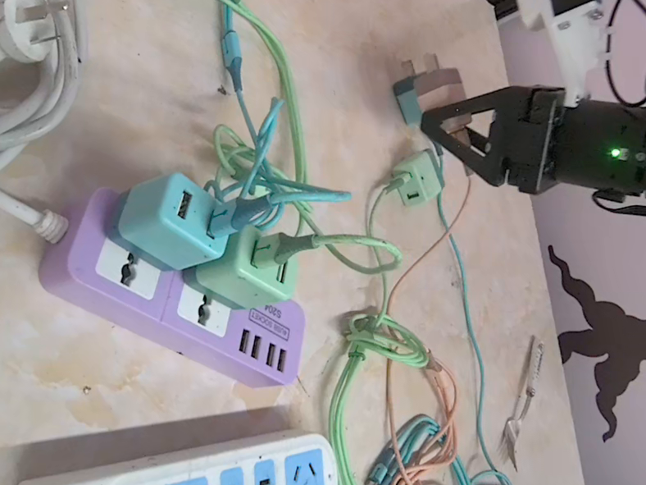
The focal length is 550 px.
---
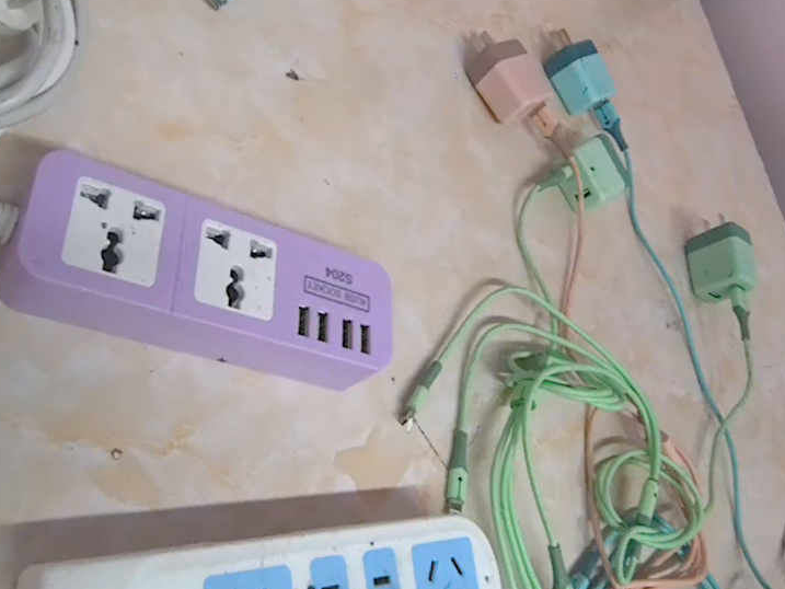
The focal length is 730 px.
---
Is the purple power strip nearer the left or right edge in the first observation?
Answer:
Left.
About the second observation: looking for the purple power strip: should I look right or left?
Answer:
Left.
